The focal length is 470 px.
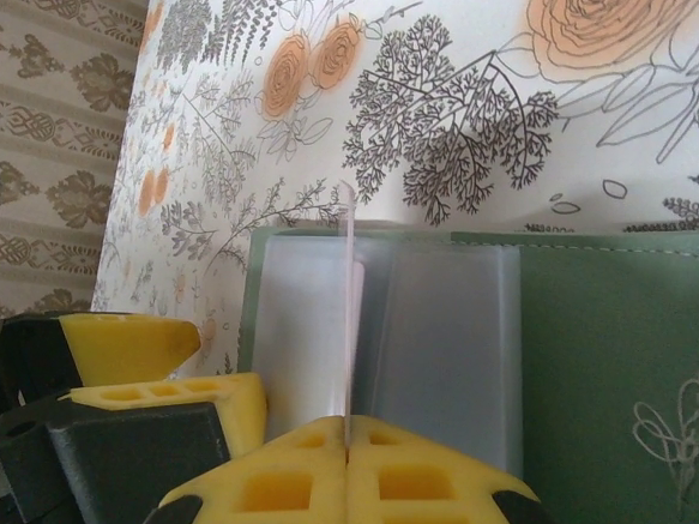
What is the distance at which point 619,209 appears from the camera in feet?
0.305

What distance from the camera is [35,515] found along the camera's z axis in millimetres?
104

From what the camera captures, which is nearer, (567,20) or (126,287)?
(567,20)

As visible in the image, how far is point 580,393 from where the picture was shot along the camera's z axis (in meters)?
0.089

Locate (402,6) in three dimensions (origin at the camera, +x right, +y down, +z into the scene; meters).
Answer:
(0.018, -0.086, 0.156)

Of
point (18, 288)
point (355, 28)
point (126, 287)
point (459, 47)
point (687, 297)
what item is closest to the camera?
point (687, 297)

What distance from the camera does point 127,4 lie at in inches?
21.69

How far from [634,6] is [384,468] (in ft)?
0.337

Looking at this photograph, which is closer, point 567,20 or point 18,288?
point 567,20

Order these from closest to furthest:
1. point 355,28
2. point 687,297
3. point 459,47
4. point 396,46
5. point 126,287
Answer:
point 687,297 → point 459,47 → point 396,46 → point 355,28 → point 126,287

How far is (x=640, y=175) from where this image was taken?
9.1cm

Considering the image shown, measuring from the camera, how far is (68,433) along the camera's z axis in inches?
4.08

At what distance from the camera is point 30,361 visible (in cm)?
19.5

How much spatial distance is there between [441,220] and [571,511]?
7.3 centimetres

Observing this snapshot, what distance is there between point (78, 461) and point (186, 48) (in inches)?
13.04

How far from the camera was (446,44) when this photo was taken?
13.7 centimetres

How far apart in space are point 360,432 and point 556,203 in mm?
65

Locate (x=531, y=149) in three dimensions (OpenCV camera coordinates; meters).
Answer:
(0.043, -0.026, 0.110)

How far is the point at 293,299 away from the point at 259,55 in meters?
0.159

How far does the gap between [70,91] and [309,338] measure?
544mm

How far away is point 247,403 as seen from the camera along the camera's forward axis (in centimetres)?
14.2

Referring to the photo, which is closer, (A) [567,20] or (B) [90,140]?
(A) [567,20]

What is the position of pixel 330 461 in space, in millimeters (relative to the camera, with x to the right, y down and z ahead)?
(-3, 31, 72)
